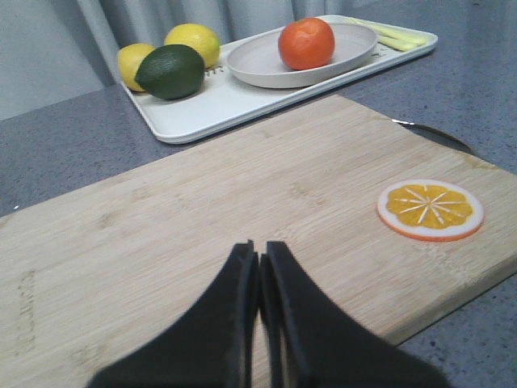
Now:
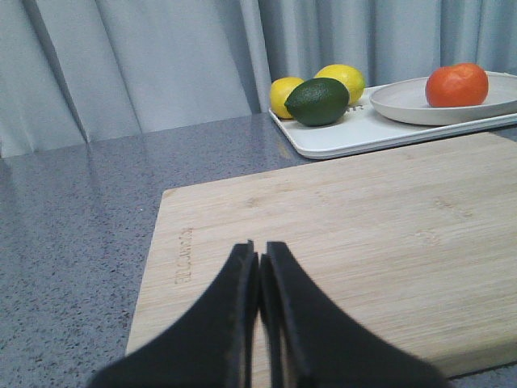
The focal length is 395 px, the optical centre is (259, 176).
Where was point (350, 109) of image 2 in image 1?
[210, 72]
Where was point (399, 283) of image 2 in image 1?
hidden
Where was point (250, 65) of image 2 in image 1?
[89, 30]
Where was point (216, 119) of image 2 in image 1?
[61, 98]
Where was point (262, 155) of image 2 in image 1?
[119, 145]
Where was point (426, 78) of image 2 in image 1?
[278, 33]
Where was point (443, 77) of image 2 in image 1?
[291, 35]
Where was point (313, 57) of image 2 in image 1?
[162, 12]
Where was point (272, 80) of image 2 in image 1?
[119, 46]
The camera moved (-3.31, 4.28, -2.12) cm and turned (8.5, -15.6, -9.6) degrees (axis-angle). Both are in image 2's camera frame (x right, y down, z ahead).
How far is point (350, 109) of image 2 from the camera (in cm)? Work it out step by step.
In image 1: (210, 72)
Lens distortion: small
Corrected for the turn = (210, 72) rotated by (-8.5, 15.6, 9.6) degrees = (331, 135)
Shift in y = 135 - 109 = 26 px
Pixels from centre = 135 - 176 = -41 px
Depth = (focal length · move down - pixels from centre · move ahead) / shift = (395 · 4.28 - (-41) · (-2.12)) / 26 = (1690.6 - 86.92) / 26 = 1603.68 / 26 = 61.7 cm
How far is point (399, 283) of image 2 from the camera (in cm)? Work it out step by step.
In image 1: hidden, so can't triangulate
Depth ≈ 21.2 cm
